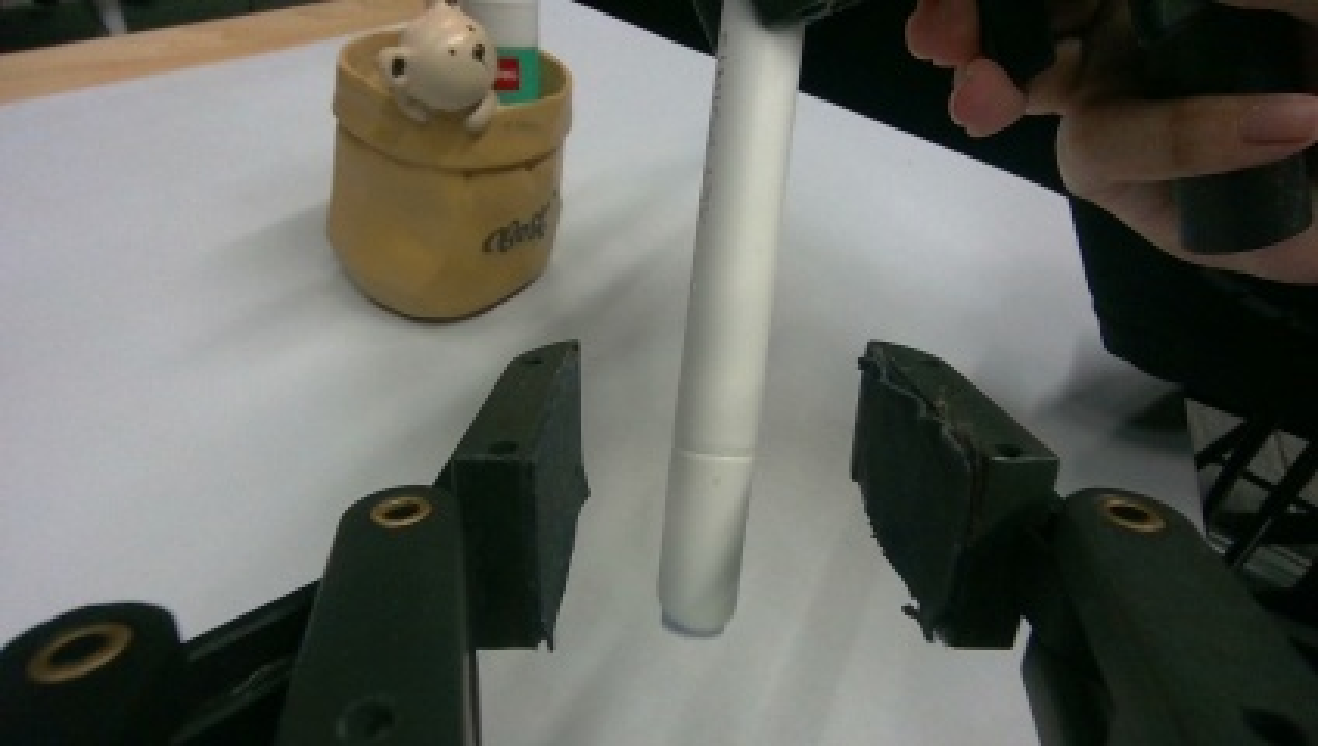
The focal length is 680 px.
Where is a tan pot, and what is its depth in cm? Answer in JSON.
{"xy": [446, 203], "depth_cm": 21.0}
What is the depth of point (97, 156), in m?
0.273
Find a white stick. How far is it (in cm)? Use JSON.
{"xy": [763, 41], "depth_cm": 10.5}
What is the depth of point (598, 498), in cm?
20.1
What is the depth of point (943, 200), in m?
0.408
